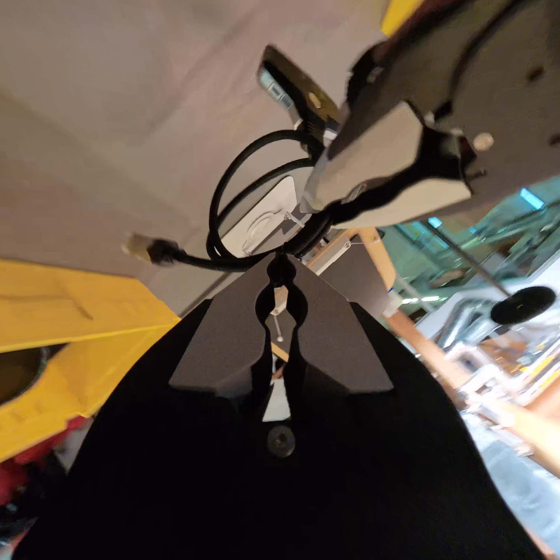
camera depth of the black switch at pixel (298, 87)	0.161 m.
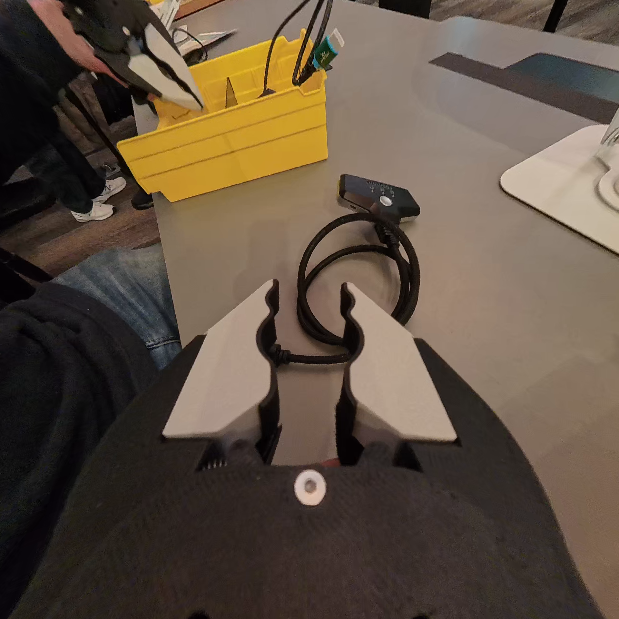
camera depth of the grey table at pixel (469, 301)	0.244 m.
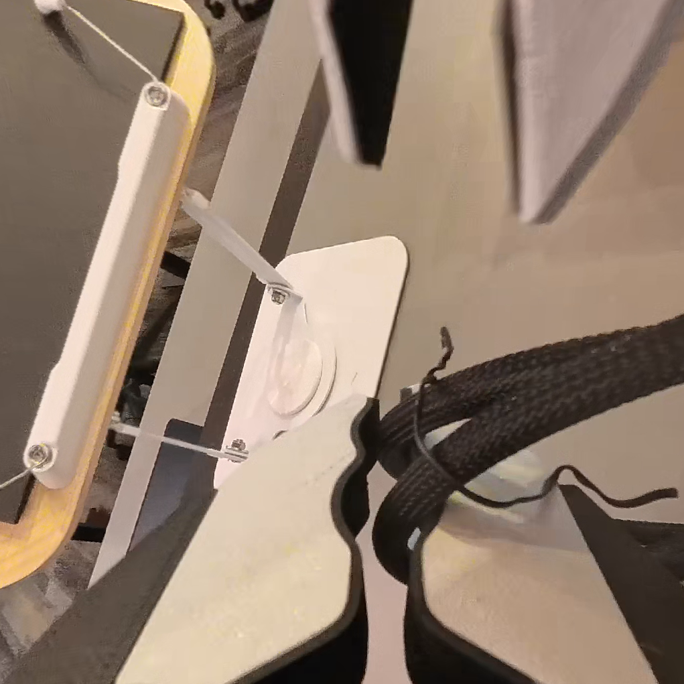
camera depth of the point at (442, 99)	0.437 m.
